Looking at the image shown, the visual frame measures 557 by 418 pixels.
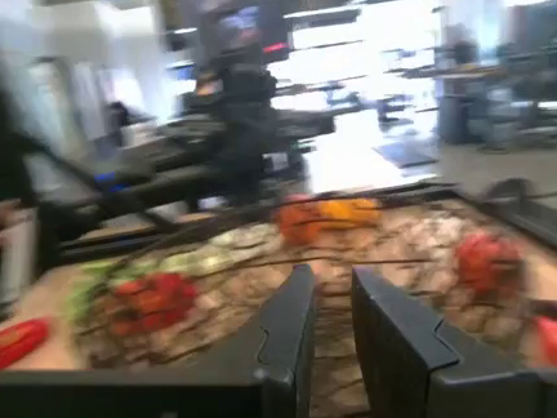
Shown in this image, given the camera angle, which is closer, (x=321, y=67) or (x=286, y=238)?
(x=286, y=238)

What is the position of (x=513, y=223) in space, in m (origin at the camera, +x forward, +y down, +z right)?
(0.568, 0.021, 0.329)

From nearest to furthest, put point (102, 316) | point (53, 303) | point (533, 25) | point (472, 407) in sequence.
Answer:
point (472, 407) → point (102, 316) → point (53, 303) → point (533, 25)

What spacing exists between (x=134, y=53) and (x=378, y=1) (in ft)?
8.95

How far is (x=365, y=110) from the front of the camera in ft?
16.51

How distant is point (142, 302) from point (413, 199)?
0.54m

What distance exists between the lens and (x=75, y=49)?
4.15m

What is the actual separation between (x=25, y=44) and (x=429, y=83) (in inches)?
166.02

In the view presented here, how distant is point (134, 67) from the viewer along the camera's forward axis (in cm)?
432.4

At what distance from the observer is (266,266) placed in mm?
452

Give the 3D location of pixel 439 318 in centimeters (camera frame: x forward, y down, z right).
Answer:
(7.4, 2.0, 2.9)

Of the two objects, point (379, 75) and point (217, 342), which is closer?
point (217, 342)

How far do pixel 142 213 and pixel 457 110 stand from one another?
475.5 centimetres

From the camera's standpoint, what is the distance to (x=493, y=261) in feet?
1.01

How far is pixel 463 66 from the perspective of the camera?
180.16 inches

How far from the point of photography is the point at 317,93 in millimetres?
4987

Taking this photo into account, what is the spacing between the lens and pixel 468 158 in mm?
4348

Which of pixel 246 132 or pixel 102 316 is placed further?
pixel 246 132

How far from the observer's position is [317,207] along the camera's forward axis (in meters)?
0.46

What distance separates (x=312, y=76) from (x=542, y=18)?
2410mm

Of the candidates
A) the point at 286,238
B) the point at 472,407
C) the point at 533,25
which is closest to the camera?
the point at 472,407

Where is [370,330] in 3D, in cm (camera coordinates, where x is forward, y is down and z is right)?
(8.6, 2.5, 1.9)

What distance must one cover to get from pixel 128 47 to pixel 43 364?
4385 millimetres
